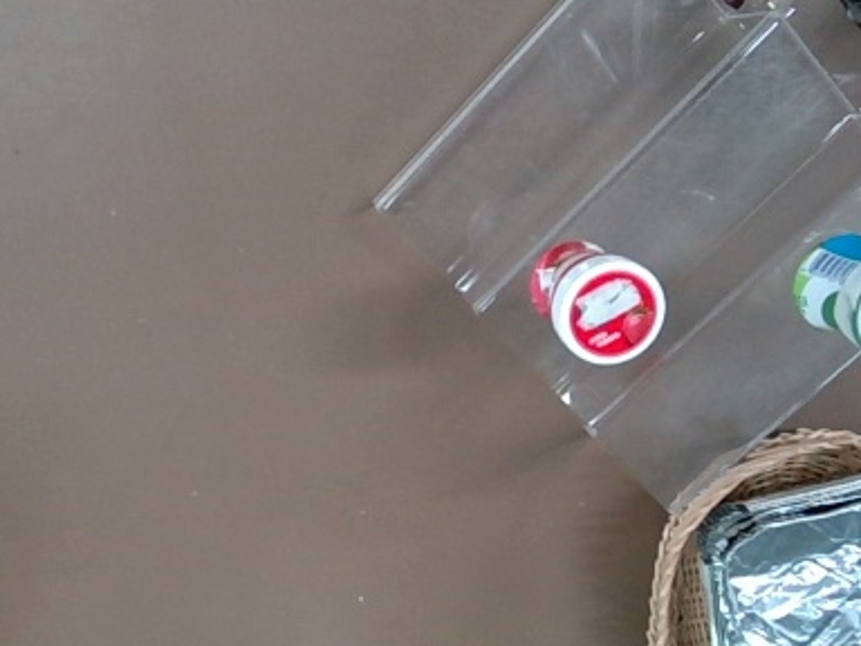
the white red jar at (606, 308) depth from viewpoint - 16.8 inches
